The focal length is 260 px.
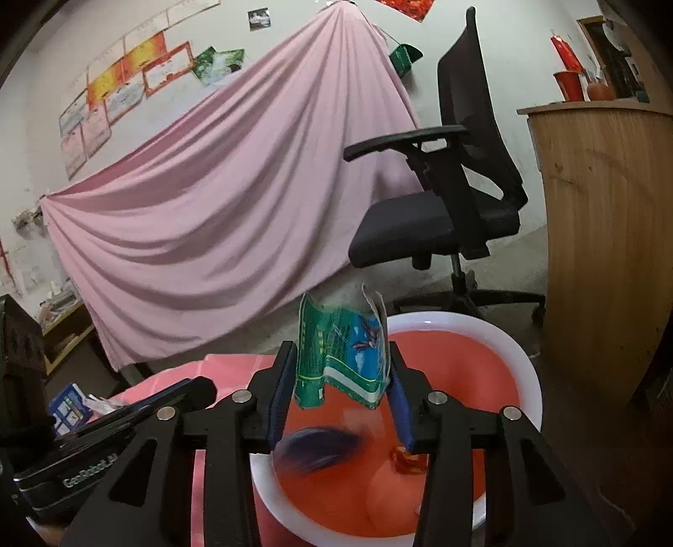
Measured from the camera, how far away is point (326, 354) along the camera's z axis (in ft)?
0.346

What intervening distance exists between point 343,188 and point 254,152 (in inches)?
15.35

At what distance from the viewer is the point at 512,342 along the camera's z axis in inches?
7.80

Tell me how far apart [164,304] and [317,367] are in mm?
1191

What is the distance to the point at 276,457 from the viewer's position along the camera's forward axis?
8.06 inches

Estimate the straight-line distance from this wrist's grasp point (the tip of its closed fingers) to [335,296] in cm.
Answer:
108.1

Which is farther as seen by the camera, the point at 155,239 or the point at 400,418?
the point at 155,239

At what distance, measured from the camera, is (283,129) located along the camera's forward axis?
2.871 feet

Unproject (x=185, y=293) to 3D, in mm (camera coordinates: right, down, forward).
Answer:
(-649, 55, 997)

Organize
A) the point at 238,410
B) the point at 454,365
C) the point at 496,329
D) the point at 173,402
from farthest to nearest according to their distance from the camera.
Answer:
the point at 454,365 > the point at 496,329 > the point at 173,402 > the point at 238,410

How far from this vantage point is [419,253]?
53.6 centimetres

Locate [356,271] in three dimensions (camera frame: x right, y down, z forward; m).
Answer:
(0.101, -0.044, 1.178)

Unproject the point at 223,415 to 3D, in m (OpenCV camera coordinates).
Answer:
(-0.034, 0.042, 0.067)

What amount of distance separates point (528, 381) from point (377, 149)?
0.386m

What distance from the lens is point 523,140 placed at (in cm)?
103.2

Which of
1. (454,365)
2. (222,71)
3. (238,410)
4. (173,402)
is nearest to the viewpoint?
(238,410)

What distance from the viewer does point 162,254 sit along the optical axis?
936 mm

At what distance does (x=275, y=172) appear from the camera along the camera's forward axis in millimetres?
939

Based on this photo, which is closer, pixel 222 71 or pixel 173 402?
pixel 173 402

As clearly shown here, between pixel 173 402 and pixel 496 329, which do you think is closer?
pixel 173 402

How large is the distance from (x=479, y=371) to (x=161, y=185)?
120.4cm

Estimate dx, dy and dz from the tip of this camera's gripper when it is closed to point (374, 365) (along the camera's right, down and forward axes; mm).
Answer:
(15, -2, -27)

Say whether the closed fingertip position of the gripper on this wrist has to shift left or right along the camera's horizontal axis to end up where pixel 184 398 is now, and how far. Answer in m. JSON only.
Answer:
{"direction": "left", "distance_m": 0.080}

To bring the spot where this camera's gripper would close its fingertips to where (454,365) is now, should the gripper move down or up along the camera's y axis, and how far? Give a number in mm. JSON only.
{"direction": "down", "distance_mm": 58}

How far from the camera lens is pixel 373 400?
0.313 ft

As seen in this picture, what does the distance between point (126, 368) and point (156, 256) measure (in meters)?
0.843

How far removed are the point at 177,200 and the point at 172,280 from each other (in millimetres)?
344
